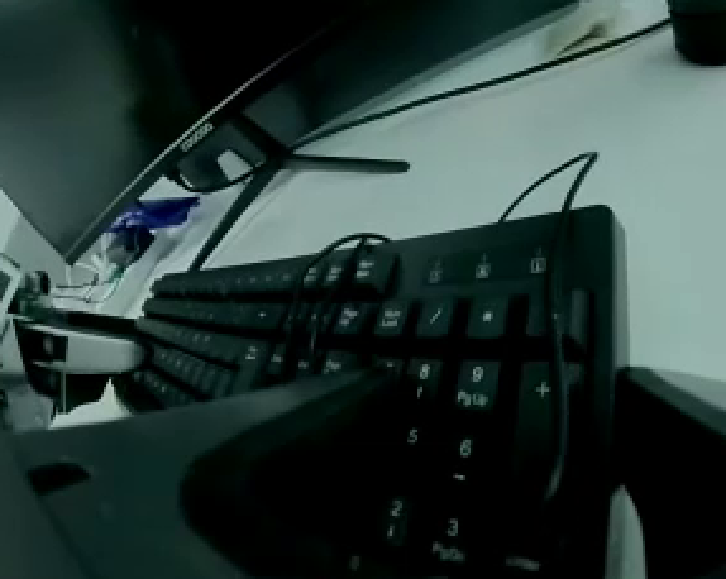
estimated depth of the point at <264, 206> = 17.7 in
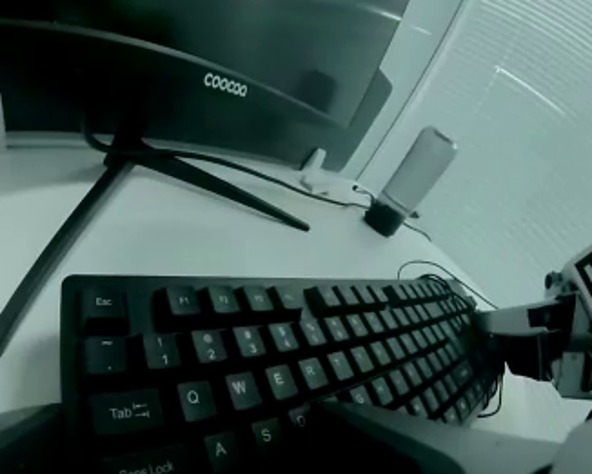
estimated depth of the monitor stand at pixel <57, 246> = 4.4 in
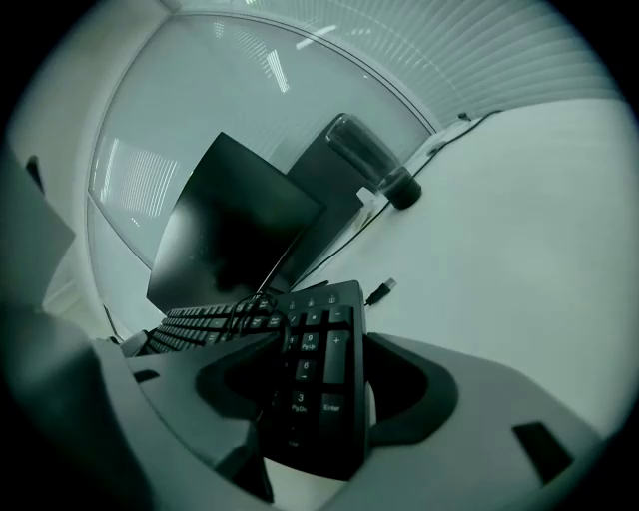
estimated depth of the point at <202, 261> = 14.4 in
